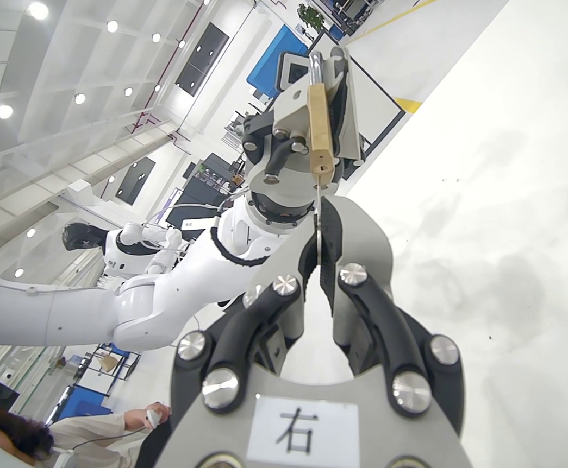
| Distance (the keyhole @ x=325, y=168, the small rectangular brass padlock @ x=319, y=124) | 0.02 m. |
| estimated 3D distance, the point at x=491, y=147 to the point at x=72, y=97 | 5.67 m. |
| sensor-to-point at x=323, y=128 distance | 0.11 m. |
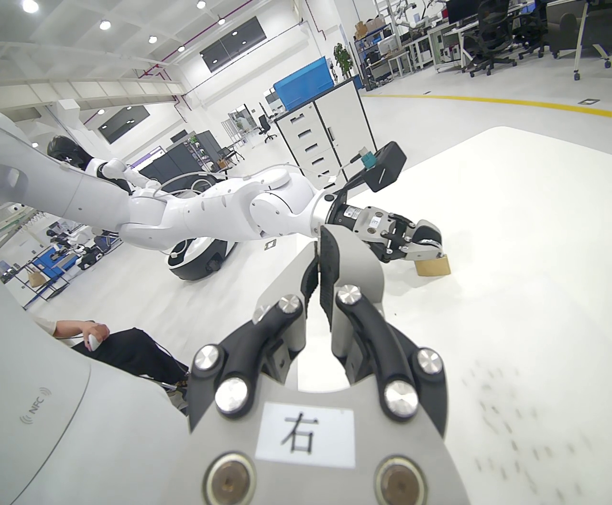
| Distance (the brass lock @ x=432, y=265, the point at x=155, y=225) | 0.47 m. |
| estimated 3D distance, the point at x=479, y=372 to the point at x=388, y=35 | 6.73 m. |
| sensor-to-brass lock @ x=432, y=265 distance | 0.33 m. |
